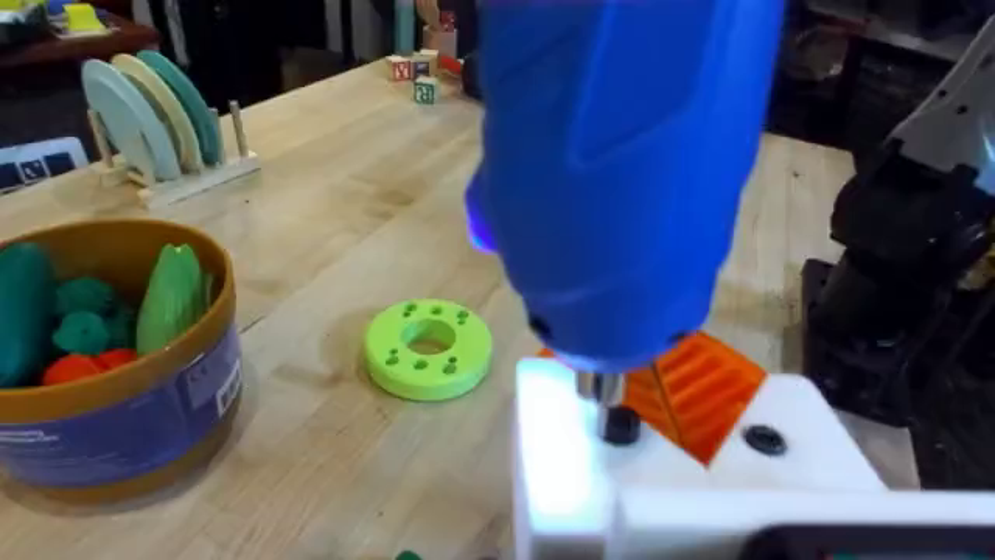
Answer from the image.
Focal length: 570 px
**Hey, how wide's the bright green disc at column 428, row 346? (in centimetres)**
8.4 centimetres

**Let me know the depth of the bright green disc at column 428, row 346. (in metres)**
0.405 metres

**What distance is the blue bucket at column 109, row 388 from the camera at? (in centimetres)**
23.8 centimetres

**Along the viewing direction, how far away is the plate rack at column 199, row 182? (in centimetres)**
55.2 centimetres

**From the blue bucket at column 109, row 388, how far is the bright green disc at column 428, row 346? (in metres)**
0.203 metres

